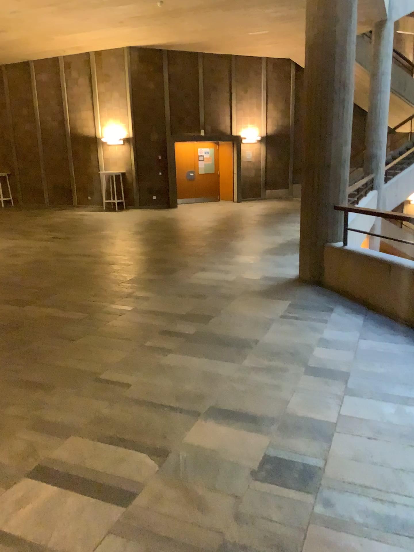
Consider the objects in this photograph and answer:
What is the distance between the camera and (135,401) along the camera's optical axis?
2.93 meters

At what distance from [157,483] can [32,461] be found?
687 millimetres

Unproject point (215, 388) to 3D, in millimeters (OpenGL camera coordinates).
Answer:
(64, -793, -3072)

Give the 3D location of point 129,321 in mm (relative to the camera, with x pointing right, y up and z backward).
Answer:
(-733, -491, -4379)

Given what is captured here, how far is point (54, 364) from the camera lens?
3.47 meters

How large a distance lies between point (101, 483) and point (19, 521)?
15.0 inches

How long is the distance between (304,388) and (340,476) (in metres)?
0.87

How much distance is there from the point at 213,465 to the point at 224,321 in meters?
2.08

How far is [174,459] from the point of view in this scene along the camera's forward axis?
92.4 inches

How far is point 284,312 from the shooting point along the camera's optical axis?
4500mm

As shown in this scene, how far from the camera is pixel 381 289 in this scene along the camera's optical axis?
4.41 metres

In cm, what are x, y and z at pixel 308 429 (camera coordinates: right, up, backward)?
(58, -90, -258)

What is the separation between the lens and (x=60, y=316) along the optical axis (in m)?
4.53

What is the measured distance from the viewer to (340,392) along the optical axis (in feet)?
9.71

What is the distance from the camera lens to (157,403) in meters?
2.90

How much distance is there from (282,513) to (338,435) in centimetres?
68

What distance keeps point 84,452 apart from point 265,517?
1.01m

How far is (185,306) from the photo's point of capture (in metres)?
4.75
